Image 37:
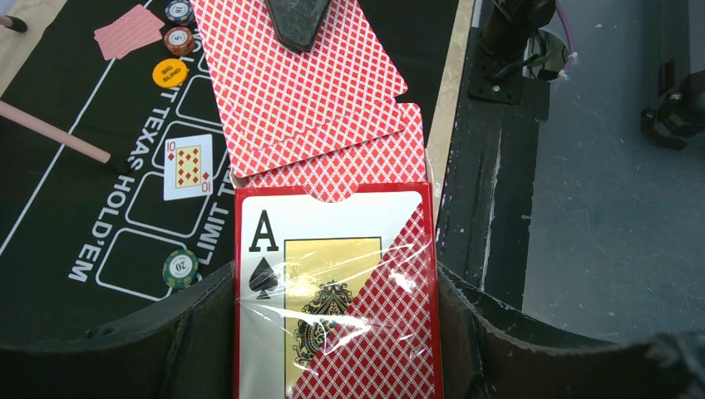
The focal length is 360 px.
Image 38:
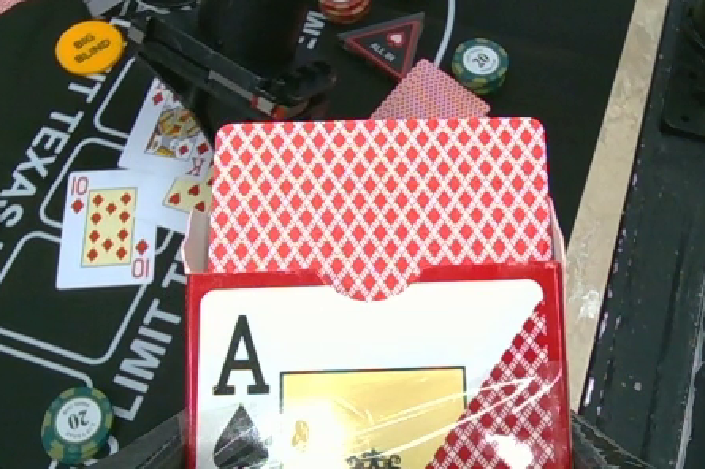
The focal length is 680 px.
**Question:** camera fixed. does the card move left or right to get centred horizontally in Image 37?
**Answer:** right

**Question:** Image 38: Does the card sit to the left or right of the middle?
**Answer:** left

